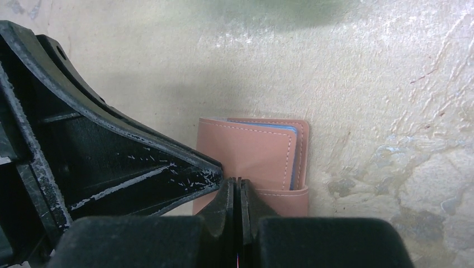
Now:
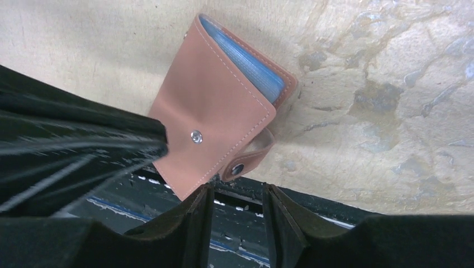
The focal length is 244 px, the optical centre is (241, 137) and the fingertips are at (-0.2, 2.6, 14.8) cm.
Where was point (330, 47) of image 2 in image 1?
[357, 174]
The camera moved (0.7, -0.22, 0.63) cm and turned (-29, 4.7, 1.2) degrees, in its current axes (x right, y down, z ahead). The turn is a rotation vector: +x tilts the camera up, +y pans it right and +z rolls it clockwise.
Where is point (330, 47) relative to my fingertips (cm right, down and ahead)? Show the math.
In image 1: (357, 174)
Lens distortion: small
Without the rotation = (357, 174) rotated by (29, -4.7, -1.2) degrees = (338, 45)
Shift in x = 338 - 330 = 8 px, too small to triangulate
Depth by eye ≈ 13.8 cm
Right of the camera = (x - centre x) × depth / focal length = (330 - 241) × 13.8 / 244 = 5.0 cm
Down from the camera = (y - centre y) × depth / focal length = (47 - 137) × 13.8 / 244 = -5.1 cm
From the fingertips = (right, down, depth) - fingertips = (5.0, -5.1, 13.8) - (-0.2, 2.6, 14.8) = (5.2, -7.7, -1.0) cm
Would closing now pinch that exact spot? no
